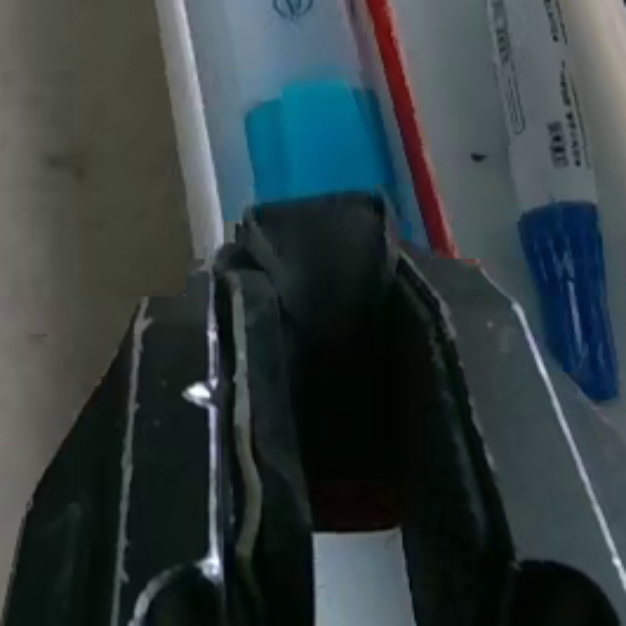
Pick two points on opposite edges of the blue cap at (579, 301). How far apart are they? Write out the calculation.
Real size ≈ 1.0 cm
Edges: (539, 307), (605, 298)
Size in the image = √((605 − 539)² + (307 − 298)²) = 67 px
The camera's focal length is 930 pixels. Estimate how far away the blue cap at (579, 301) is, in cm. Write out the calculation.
Distance from the camera = focal length × real size / size in the image = 930 × 1.0 / 67 = 13.9 cm
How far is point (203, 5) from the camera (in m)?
0.168
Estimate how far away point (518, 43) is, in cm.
17.0
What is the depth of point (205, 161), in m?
0.162
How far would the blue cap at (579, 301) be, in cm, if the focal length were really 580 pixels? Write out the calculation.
Distance from the camera = focal length × real size / size in the image = 580 × 1.0 / 67 = 8.7 cm
